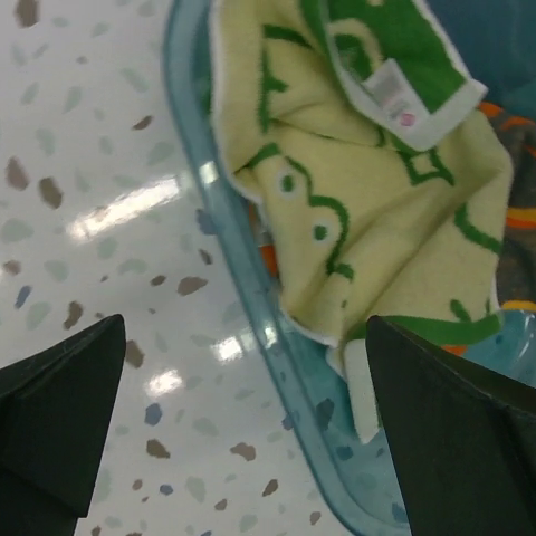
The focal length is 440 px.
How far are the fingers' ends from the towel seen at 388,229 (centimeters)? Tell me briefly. About 17.3 centimeters.
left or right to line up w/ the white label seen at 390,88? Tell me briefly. Right, judging by the image.
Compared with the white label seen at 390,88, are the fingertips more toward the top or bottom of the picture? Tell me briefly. The fingertips are nearer the bottom of the picture than the white label seen at 390,88.
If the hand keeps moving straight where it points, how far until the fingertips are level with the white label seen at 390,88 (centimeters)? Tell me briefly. Still 19.7 centimeters.
